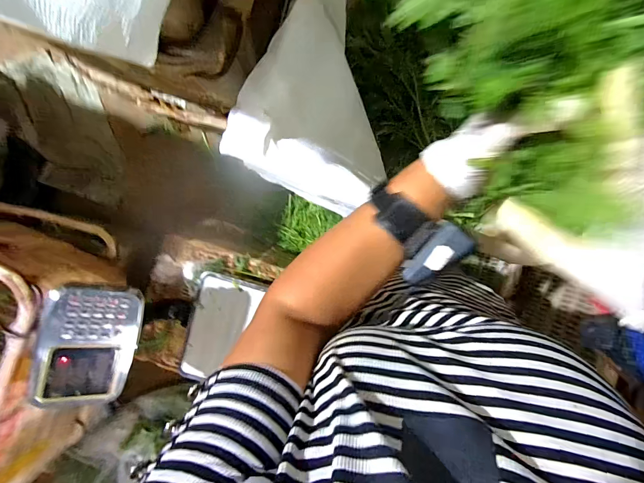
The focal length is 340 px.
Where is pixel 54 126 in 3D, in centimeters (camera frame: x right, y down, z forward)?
(-95.0, -40.8, 119.6)

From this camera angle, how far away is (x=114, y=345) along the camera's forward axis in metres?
0.663

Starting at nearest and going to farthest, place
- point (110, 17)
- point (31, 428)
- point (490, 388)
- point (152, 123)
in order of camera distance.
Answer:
point (110, 17) → point (490, 388) → point (31, 428) → point (152, 123)

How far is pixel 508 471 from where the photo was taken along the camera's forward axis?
6.95 inches

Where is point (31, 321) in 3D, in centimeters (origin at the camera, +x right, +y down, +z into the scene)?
(-53.4, 14.7, 61.9)

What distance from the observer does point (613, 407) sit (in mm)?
211

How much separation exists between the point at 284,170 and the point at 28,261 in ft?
2.350

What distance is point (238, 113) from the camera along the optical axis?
1.471 ft

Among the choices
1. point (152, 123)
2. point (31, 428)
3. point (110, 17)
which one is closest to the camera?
point (110, 17)

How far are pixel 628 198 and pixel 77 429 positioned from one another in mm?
1362

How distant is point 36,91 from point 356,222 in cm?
142.4

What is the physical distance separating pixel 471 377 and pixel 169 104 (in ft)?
2.828

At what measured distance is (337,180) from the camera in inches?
20.15

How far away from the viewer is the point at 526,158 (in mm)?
253

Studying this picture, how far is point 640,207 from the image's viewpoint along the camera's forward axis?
0.205 m

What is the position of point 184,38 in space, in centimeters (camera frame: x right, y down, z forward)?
(-17.8, -26.2, 43.5)

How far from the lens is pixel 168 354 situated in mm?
994

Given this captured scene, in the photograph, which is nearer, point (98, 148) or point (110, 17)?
point (110, 17)

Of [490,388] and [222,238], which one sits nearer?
[490,388]

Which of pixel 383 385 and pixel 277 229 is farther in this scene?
pixel 277 229

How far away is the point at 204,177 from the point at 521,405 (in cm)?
128.0

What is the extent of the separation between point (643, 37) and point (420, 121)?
1.447ft

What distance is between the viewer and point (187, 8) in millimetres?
412
